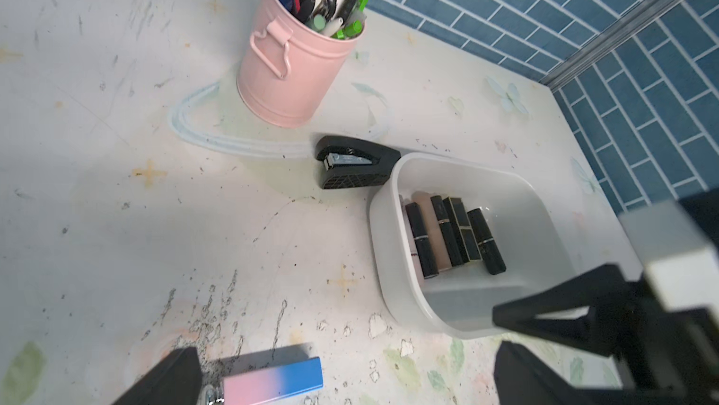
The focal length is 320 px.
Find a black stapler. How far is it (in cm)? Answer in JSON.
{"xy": [349, 164], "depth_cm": 33.1}
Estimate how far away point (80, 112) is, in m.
0.251
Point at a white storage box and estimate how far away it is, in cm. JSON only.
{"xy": [387, 206], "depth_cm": 29.1}
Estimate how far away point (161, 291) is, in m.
0.225
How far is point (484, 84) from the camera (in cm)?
62.2
